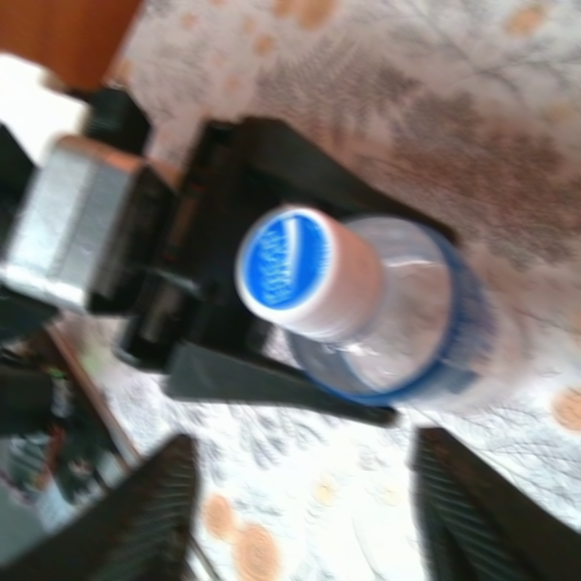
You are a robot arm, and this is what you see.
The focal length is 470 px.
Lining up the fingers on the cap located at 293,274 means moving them 3 millimetres left and 26 millimetres up.
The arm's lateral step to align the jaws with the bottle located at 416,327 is 32 millimetres right.
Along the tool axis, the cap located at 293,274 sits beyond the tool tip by 31 millimetres.
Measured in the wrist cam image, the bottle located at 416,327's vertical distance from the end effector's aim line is 3 millimetres up.
